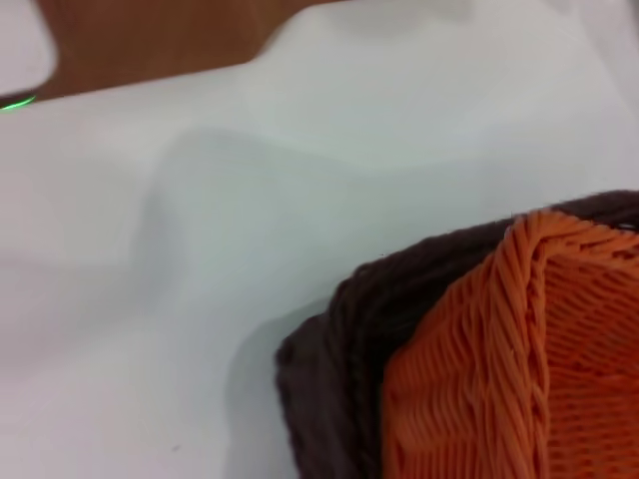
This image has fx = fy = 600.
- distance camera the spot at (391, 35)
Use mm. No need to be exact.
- 383 millimetres.
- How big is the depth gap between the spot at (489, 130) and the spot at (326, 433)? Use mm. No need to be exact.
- 178 millimetres.
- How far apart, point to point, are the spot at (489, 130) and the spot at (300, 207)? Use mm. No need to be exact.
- 173 millimetres.
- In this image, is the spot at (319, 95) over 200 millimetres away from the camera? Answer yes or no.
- Yes.
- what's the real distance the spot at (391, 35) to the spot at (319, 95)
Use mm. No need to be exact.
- 75 millimetres.
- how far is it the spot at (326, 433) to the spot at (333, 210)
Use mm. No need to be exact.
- 136 millimetres.
